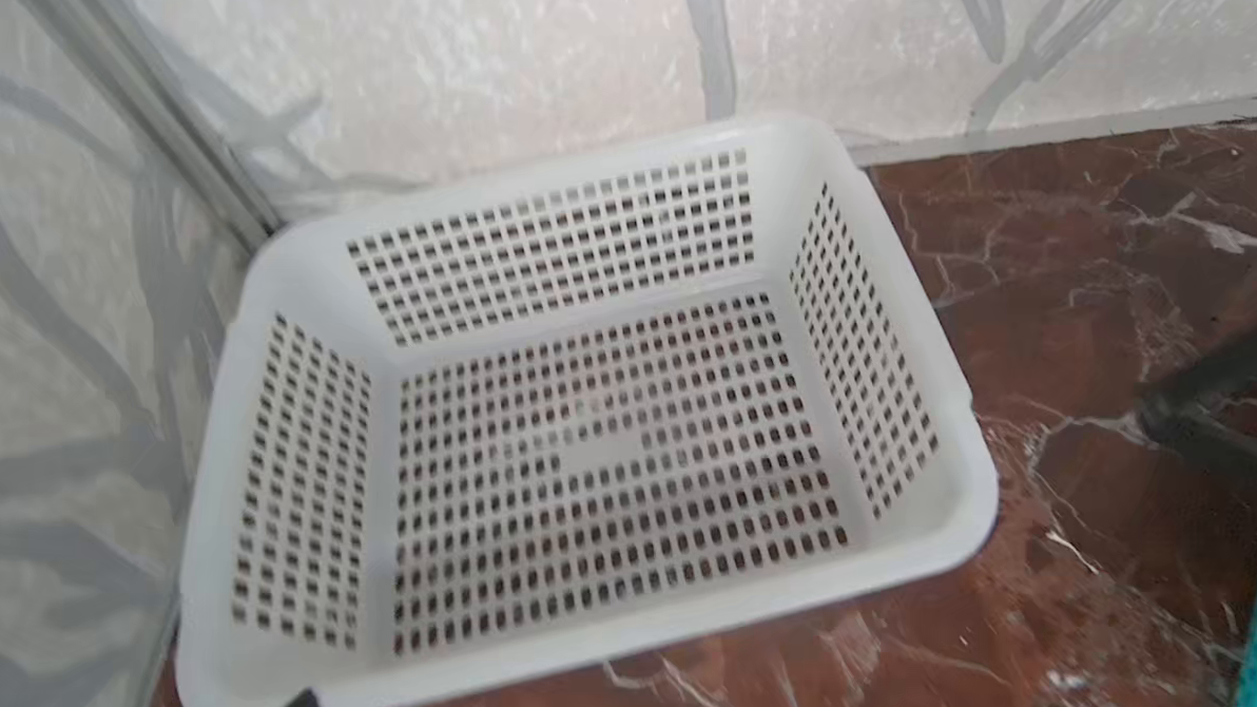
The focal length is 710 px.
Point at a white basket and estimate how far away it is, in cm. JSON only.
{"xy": [588, 420], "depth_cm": 44.8}
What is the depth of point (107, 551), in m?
0.446
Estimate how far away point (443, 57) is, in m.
0.504
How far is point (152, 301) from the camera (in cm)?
50.0
